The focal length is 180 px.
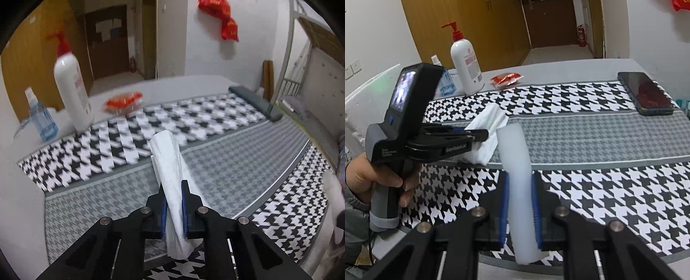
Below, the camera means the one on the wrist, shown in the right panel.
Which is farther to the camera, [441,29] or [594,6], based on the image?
[594,6]

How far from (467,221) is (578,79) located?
0.406m

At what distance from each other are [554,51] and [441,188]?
349.8cm

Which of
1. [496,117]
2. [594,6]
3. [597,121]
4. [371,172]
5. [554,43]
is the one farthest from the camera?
[554,43]

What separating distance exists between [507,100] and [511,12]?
2.820 metres

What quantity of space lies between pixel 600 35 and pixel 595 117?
8.636ft

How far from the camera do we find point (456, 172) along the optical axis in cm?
25.7

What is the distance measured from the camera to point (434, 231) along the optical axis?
0.216ft

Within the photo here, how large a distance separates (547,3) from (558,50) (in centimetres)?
106.2

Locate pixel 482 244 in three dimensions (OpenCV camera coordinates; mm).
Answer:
(-14, 43, 65)

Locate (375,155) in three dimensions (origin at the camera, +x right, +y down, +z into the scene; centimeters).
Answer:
(-13.1, 1.6, 12.8)

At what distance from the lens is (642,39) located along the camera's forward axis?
35.42 inches

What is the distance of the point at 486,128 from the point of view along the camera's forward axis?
29.4 centimetres

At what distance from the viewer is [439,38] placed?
1.348 metres

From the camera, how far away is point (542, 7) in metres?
2.916

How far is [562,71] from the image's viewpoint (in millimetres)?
449

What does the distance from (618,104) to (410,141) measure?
1.080ft

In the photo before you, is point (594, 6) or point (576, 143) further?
point (594, 6)

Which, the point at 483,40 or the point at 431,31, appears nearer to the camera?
the point at 431,31

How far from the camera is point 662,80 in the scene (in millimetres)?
1041

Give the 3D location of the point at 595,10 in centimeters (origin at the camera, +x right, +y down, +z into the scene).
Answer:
(112.5, -184.2, 191.9)

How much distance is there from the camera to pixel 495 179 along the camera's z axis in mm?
233

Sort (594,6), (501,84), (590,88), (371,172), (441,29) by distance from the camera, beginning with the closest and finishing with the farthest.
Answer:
(371,172)
(590,88)
(501,84)
(441,29)
(594,6)
